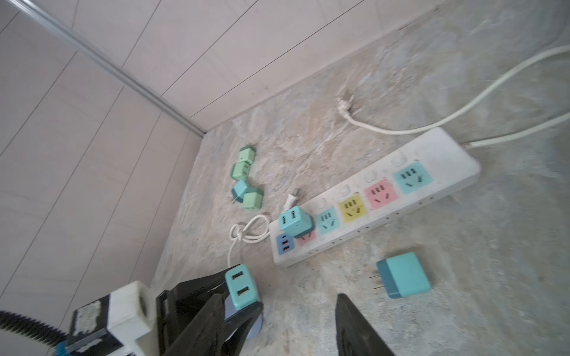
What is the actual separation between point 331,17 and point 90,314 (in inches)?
22.96

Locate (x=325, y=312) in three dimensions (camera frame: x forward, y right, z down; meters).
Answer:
(0.298, 0.074, 0.172)

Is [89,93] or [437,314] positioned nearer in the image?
[437,314]

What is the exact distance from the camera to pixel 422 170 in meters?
0.262

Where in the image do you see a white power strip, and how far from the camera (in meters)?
(437, 148), 0.261 meters

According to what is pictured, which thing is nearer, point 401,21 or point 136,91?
point 401,21

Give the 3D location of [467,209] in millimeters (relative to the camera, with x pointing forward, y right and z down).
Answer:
(245, 235, 23)

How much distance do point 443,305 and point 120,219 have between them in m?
0.841

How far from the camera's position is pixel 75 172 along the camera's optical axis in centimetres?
59.6

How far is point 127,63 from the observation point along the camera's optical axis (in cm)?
65.1

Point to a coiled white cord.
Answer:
(247,234)

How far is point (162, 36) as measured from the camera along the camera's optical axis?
54.6cm

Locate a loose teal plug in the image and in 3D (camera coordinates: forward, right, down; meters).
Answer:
(403,274), at (0.236, 0.151, 0.094)

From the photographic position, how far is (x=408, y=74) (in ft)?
1.199

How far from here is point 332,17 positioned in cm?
43.2

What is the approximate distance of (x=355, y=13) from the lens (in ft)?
1.374

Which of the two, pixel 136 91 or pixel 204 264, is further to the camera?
pixel 136 91

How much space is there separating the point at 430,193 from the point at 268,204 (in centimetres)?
30.2

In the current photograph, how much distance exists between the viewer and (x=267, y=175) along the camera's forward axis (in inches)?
19.89

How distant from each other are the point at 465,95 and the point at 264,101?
1.667 ft
